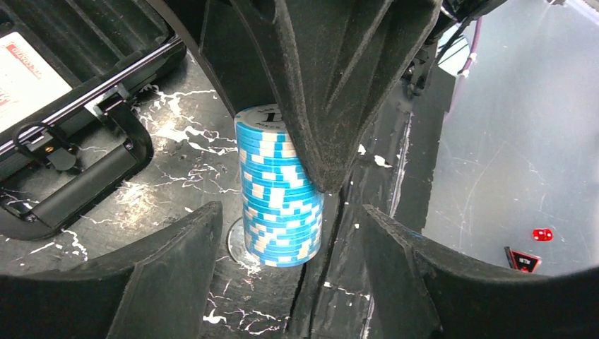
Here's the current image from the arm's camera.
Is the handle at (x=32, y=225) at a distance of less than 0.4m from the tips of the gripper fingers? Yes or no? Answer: Yes
